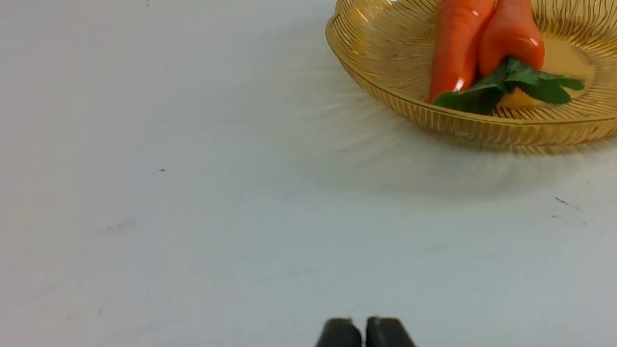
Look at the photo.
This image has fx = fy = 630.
I'd like to know how much farther pixel (309, 65) is than pixel (22, 158) from where the camera is. Use inches. Round it.
3 inches
